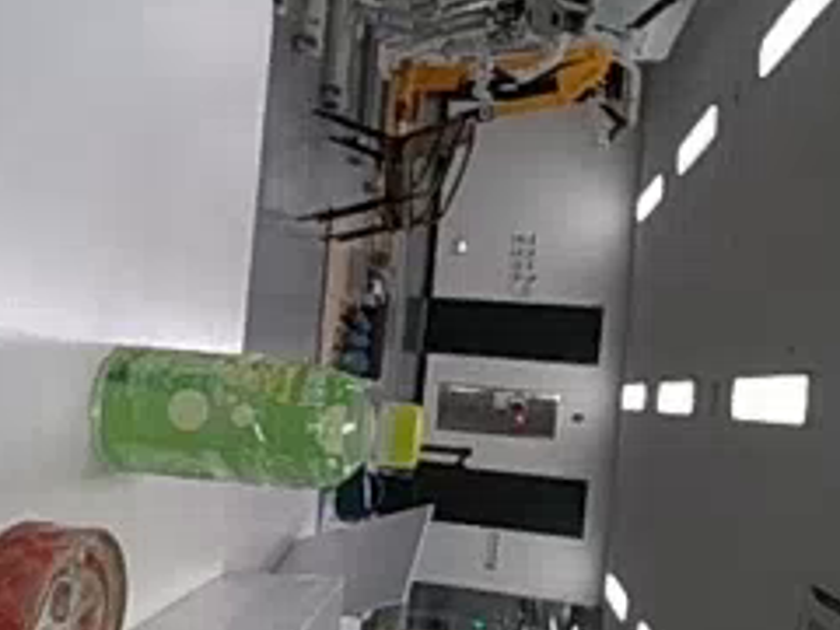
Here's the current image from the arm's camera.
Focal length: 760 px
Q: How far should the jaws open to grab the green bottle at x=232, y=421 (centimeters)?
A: 5.7 cm.
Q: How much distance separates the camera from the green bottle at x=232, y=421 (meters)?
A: 0.342 m.
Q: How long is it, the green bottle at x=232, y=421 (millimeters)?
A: 133 mm.
